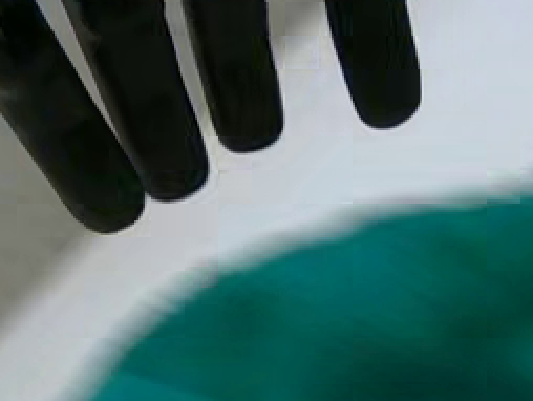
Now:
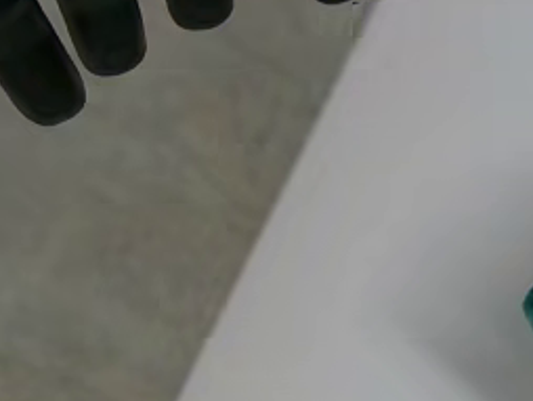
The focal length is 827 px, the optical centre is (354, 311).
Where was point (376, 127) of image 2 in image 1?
[99, 278]
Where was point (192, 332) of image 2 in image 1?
out of view
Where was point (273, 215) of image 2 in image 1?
[3, 322]
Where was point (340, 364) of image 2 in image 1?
out of view
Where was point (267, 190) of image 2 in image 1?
[5, 300]
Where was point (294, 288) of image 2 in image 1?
out of view
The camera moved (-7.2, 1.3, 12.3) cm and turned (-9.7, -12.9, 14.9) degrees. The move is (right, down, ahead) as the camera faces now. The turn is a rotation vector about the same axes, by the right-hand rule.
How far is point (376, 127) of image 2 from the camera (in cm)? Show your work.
Match in image 1: (99, 278)
Lens distortion: small
With the camera's turn undone = (99, 278) rotated by (9.7, 12.9, -14.9) degrees = (271, 183)
Parallax in x = 271 - 376 = -105 px
Pixels from centre = 271 - 354 = -83 px
Depth = (focal length × move right - pixels from centre × move ahead) / parallax = (827 × (-7.2) - (-83) × 12.3) / (-105) = (-5954.4 - (-1020.9)) / (-105) = -4933.5 / (-105) = 47.0 cm
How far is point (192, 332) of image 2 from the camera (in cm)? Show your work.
Match in image 1: out of view, so can't triangulate
Depth ≈ 57.1 cm
